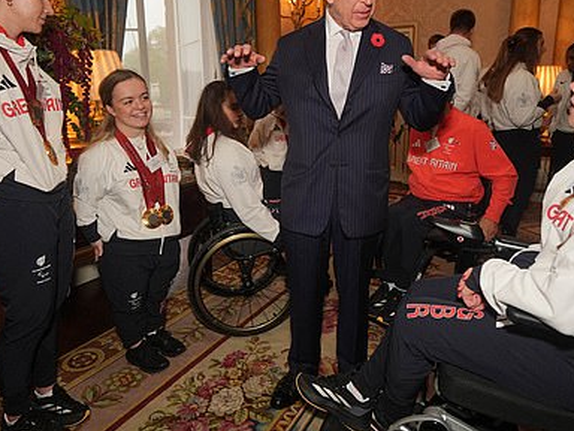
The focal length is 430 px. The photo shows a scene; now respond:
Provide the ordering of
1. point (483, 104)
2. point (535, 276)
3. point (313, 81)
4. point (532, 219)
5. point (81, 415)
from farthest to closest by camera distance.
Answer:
point (532, 219)
point (483, 104)
point (81, 415)
point (313, 81)
point (535, 276)

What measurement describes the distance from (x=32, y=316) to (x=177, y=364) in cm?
83

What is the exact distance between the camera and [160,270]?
7.77 feet

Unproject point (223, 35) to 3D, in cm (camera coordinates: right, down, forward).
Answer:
(-77, -228, 542)

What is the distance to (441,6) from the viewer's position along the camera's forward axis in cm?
574

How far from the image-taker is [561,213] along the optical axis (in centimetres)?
120

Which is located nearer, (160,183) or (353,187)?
(353,187)

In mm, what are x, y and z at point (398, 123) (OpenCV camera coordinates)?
(1720, -1415, 6278)

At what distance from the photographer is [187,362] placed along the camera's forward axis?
2.43 meters

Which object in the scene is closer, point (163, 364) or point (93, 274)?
point (163, 364)

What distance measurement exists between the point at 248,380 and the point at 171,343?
0.54m

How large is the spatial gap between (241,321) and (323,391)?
1.26 meters

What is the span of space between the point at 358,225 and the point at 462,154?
1.10 m

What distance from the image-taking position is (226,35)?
215 inches

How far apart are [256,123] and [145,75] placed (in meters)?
2.37

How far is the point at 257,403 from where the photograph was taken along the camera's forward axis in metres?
2.08

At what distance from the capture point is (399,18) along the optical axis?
6188 millimetres

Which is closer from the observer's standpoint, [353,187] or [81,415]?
[353,187]

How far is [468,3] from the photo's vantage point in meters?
5.47

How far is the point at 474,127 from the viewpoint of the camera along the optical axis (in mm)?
2299

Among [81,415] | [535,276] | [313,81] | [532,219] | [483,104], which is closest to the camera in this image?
[535,276]

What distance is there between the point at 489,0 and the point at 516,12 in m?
0.61

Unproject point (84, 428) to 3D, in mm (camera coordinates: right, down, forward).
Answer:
(-810, 870, 2042)
